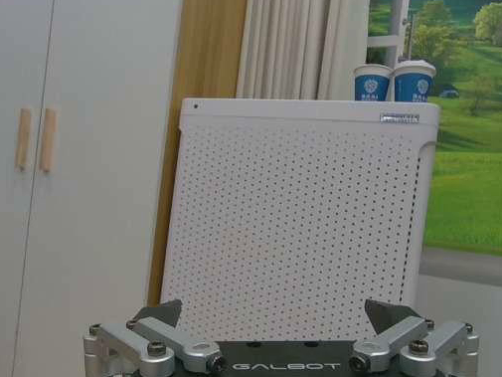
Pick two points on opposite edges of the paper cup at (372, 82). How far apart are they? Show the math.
True size ≈ 7.3 cm
Edges: (355, 82), (389, 82)
Size in the image = 389 − 355 = 34 px
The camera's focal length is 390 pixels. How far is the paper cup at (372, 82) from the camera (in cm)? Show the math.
Distance from the camera = focal length × true size ÷ size in the image = 390 × 7.3 ÷ 34 = 83.7 cm
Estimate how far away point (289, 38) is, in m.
1.17
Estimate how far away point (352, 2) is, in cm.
111.9
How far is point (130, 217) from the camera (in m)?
0.93
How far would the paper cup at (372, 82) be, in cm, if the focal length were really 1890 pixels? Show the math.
Distance from the camera = focal length × true size ÷ size in the image = 1890 × 7.3 ÷ 34 = 405.8 cm
